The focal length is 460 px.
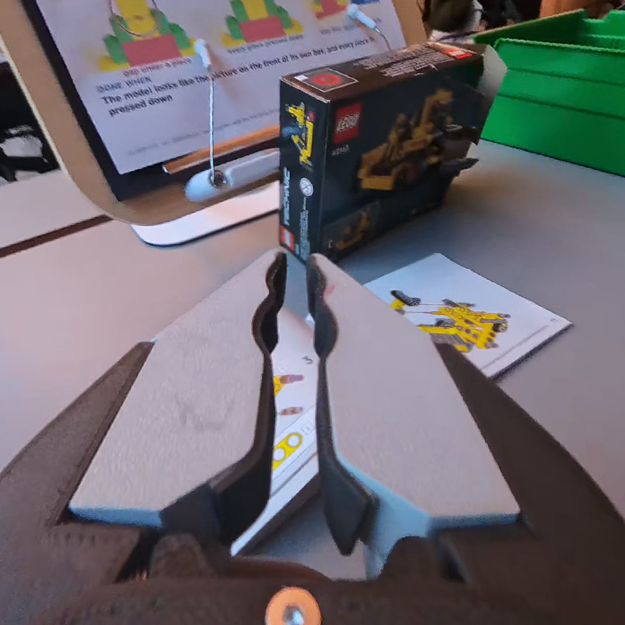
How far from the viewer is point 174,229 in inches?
15.19

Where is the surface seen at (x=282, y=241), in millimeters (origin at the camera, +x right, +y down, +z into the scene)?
(-24, -55, 342)

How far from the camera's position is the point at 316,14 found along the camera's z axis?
346 mm

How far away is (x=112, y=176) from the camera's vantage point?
0.264 metres

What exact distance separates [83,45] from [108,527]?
11.12 inches

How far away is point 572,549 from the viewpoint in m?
0.062

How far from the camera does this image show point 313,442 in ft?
0.611

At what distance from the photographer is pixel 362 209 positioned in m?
0.322

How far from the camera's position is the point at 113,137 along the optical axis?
262 millimetres

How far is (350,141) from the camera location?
0.270 metres

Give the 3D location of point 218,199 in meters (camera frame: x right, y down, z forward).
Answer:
(-0.065, -0.078, 0.307)

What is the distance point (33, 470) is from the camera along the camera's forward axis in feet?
0.227

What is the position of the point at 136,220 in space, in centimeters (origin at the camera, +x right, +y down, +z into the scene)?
(-11.0, -5.8, 27.9)
